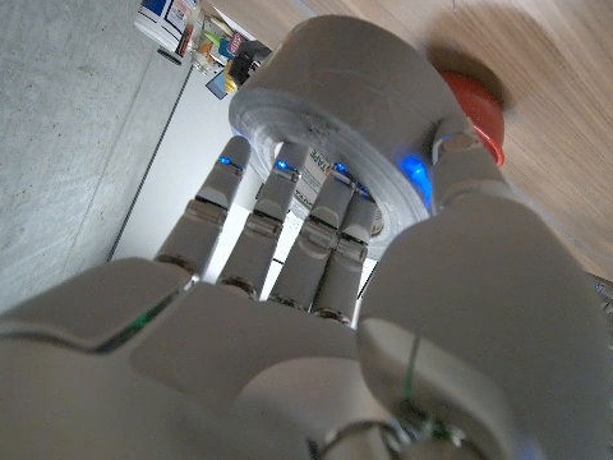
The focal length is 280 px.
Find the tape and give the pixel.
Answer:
[340, 122]

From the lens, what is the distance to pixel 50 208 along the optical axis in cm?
118.7

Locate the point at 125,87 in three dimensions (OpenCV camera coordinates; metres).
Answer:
(-0.776, -0.571, 1.331)

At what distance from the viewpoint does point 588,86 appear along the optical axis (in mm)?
219

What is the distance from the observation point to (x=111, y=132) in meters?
1.39

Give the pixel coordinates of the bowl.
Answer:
(474, 109)

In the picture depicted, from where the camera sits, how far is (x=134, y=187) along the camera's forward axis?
2.13m

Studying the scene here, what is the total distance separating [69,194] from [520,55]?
1560 millimetres

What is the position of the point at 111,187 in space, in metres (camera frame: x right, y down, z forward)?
(-1.073, -0.218, 1.703)

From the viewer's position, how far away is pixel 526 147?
14.06 inches

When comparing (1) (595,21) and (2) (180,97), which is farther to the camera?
(2) (180,97)

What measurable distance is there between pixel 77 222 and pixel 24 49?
0.93 m

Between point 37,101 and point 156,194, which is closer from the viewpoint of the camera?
point 37,101

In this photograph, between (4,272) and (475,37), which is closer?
(475,37)

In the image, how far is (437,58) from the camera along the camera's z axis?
30.9 cm

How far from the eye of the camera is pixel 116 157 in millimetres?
1582

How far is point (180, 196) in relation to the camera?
2.33 metres

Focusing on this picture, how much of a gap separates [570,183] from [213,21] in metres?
1.23

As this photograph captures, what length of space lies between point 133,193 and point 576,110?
7.995ft
